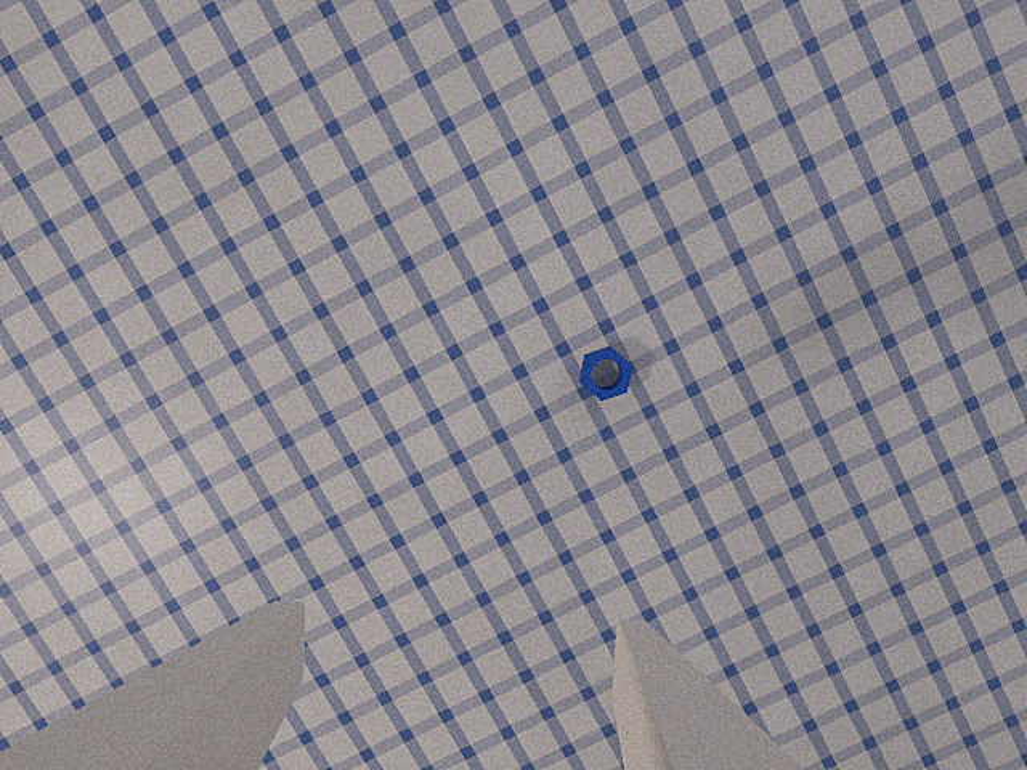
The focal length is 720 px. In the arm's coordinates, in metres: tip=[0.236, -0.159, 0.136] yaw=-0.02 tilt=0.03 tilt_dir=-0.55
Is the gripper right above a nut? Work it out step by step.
Nut: at (615, 387)
Where the gripper would land: (482, 482)
Gap right in the image ≈ 0.043 m
Gap up in the image ≈ 0.038 m
Image right, in the arm's axes = (cos(yaw), sin(yaw)) = (cos(-0.02), sin(-0.02)) = (1.000, -0.020)
Image up, in the arm's axes = (-sin(yaw), cos(yaw)) = (0.020, 1.000)
Move = gap right * image right + gap up * image up = 0.043 * (1.000, -0.020) + 0.038 * (0.020, 1.000) = (0.044, 0.037) m
Goal = tip + move = (0.236, -0.159) + (0.044, 0.037) = (0.280, -0.122) m
Distance to move = sqrt(0.044^2 + 0.037^2) = 0.057 m
Lined up (within 0.02 m)? 0.057 >= 0.02, so no
